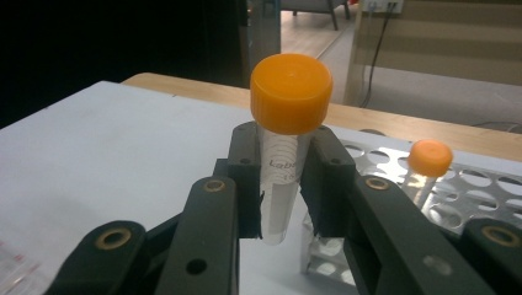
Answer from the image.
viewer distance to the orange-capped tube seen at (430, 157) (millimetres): 145
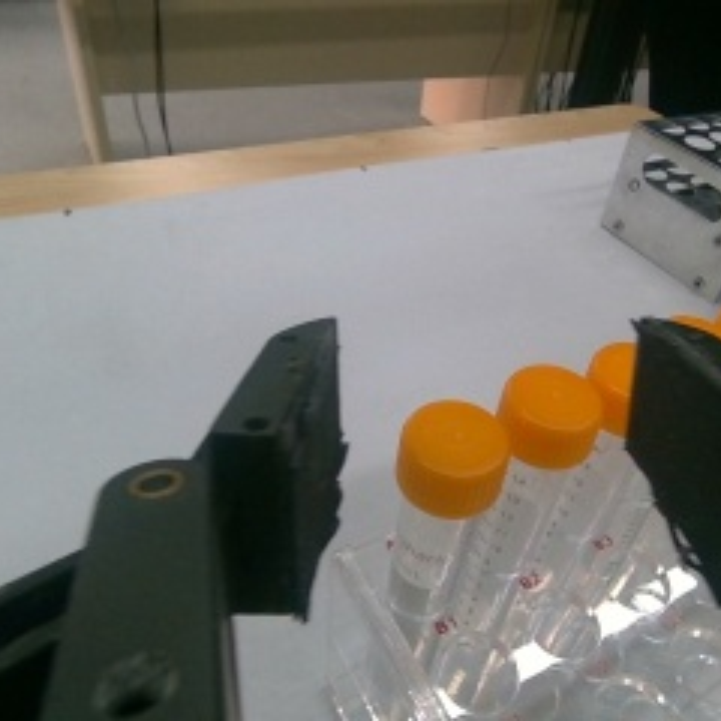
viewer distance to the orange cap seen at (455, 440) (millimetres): 121
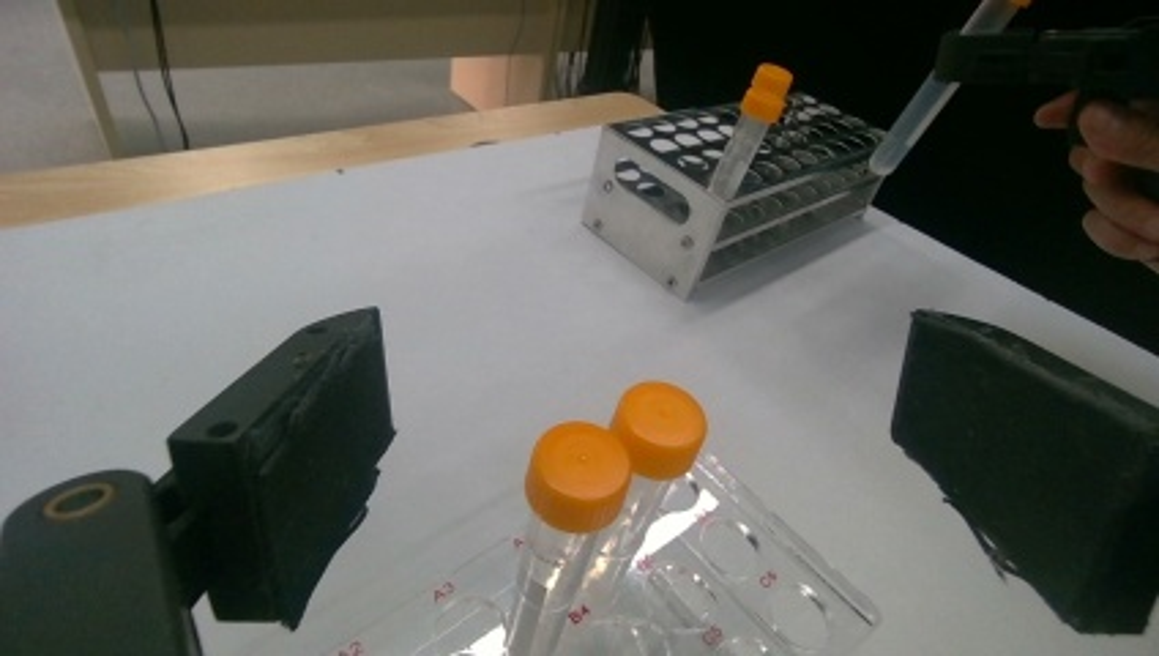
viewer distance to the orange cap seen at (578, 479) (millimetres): 116
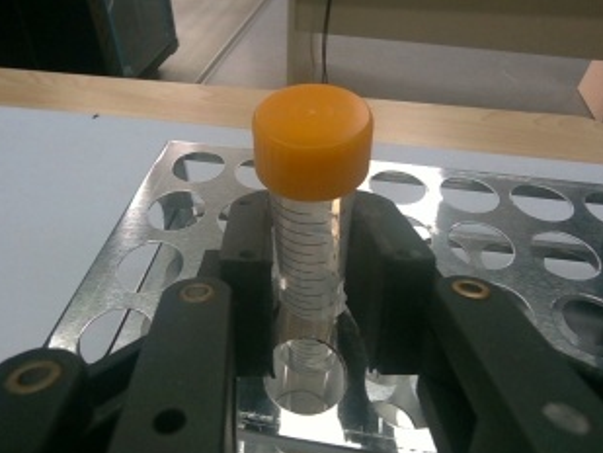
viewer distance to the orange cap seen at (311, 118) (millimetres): 65
